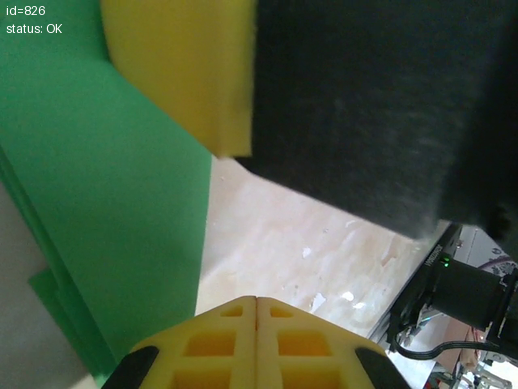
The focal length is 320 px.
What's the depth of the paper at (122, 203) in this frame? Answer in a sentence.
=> Along the camera's viewing axis, the paper at (122, 203) is 3.0 inches out.
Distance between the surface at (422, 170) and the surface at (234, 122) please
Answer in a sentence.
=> The distance of the surface at (422, 170) from the surface at (234, 122) is about 1.1 inches.
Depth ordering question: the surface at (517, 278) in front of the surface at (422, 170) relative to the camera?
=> No.
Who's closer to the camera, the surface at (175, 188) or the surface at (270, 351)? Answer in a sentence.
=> In the comparison between the surface at (175, 188) and the surface at (270, 351), the closer to the camera is the surface at (270, 351).
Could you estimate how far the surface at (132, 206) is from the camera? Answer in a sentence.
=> Along the camera's viewing axis, the surface at (132, 206) is 3.1 inches out.
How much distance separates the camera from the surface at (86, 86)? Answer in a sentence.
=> The depth of the surface at (86, 86) is 2.5 inches.
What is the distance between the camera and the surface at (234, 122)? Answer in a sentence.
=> In camera coordinates, the surface at (234, 122) has a depth of 1.8 inches.
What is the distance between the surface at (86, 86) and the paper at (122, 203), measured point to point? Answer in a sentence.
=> The estimated distance from the paper at (122, 203) to the surface at (86, 86) is 1.1 inches.
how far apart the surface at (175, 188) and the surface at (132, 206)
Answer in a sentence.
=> The estimated distance from the surface at (132, 206) to the surface at (175, 188) is 0.5 inches.
